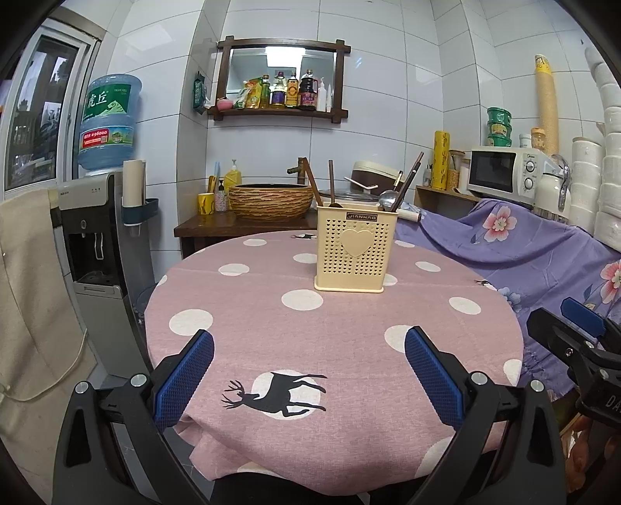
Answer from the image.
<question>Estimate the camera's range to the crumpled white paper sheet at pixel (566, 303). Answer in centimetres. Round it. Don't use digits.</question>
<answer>Not in the image.</answer>
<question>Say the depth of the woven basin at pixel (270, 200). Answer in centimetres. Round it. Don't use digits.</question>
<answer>Eighty-nine centimetres.</answer>
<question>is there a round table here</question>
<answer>Yes.</answer>
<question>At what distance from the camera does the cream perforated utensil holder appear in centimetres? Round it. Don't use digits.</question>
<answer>Forty-one centimetres.</answer>
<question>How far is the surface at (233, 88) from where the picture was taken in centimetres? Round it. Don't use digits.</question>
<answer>One hundred six centimetres.</answer>
